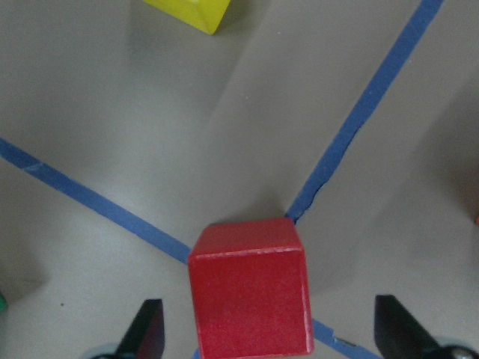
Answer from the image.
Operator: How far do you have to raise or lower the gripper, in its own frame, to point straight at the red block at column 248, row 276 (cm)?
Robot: 2.0 centimeters up
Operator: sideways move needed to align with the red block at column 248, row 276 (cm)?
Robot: 0.9 centimeters to the left
